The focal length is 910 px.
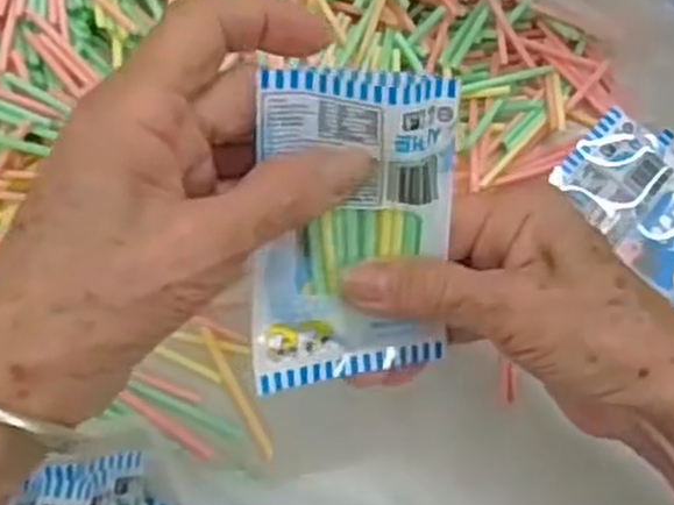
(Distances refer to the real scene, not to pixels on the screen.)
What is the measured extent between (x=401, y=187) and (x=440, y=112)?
2.7cm

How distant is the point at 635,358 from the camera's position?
0.275 m

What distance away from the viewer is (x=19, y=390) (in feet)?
0.834

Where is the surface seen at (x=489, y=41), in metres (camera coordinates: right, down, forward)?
(0.073, -0.103, 0.439)

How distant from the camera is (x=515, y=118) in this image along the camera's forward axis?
0.432 meters

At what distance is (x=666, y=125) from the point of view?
396 mm

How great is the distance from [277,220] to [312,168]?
0.78 inches

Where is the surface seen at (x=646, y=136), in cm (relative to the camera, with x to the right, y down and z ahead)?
(13.9, -5.2, 39.6)

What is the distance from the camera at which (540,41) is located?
0.435m

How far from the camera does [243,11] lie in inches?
11.28

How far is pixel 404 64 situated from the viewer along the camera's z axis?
43.2 centimetres

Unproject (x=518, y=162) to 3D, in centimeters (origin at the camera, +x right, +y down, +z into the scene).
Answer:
(8.4, -4.2, 42.1)

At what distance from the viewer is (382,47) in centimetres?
43.1

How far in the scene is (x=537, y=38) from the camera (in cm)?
43.6

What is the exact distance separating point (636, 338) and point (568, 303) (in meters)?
0.024
